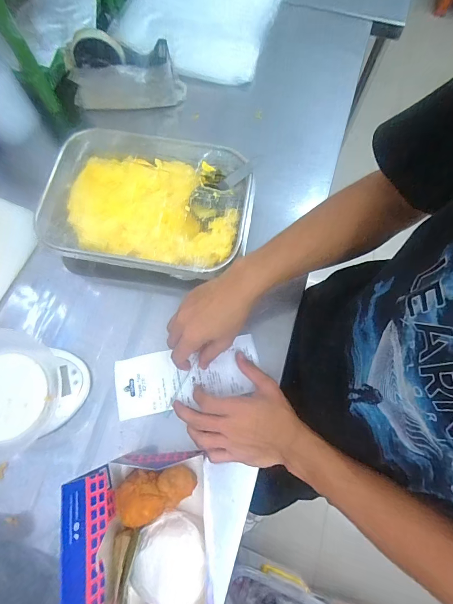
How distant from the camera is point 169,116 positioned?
0.628m

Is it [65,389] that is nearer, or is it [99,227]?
[65,389]

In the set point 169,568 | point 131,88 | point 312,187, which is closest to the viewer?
point 169,568

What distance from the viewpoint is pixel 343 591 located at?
38.78 inches

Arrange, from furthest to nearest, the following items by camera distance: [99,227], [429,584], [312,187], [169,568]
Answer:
[312,187], [99,227], [169,568], [429,584]

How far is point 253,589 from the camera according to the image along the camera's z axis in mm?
810

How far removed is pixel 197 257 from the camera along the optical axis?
0.449 meters

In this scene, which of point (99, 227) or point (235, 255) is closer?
point (235, 255)

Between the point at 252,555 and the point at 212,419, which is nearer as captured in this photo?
the point at 212,419

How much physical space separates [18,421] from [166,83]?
0.572 meters

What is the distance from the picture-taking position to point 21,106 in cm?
56.2

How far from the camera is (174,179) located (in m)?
0.501

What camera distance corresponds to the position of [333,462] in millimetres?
363

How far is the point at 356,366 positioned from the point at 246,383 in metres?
0.166

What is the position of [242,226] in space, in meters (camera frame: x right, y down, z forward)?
(0.022, -0.108, 0.466)

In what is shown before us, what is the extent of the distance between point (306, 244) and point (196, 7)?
1.989 feet

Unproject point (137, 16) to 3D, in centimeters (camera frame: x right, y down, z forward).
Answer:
(-17.4, -55.9, 64.1)

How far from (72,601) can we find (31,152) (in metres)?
0.687

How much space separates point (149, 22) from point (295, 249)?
1.951 ft

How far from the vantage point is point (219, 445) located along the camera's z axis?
1.309ft

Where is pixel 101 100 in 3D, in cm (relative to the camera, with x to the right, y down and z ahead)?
(-22.2, -36.0, 58.4)

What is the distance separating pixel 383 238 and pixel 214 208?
228mm

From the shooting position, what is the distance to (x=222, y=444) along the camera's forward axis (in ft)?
1.311
